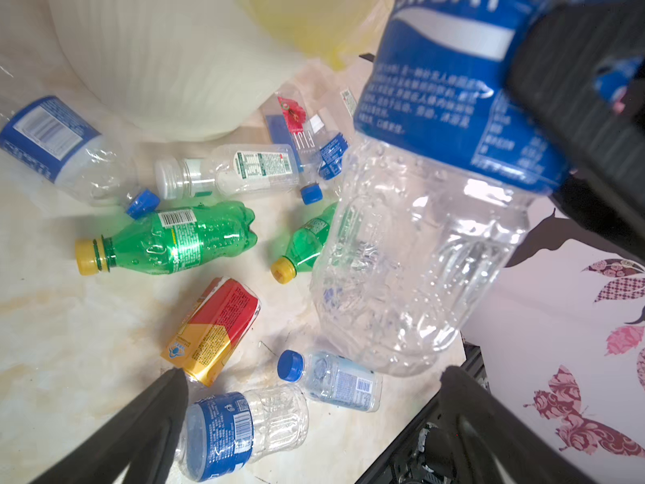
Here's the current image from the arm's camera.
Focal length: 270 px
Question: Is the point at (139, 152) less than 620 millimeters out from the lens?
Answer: yes

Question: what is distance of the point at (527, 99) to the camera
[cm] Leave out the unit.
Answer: 6.2

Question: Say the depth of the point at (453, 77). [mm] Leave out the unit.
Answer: 67

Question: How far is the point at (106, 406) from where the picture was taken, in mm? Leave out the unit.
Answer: 247

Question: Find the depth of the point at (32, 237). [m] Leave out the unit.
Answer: 0.227

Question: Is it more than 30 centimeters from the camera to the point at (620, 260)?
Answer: yes

